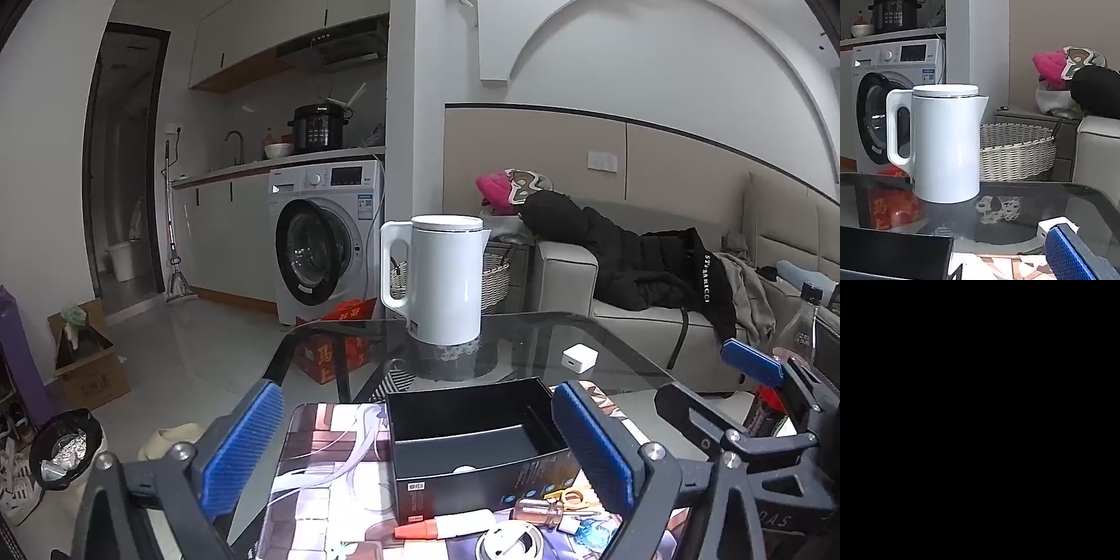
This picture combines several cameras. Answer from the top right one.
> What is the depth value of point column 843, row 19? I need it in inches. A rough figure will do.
roughly 90in
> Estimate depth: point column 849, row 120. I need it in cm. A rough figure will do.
roughly 181cm
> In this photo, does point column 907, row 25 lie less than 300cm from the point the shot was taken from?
yes
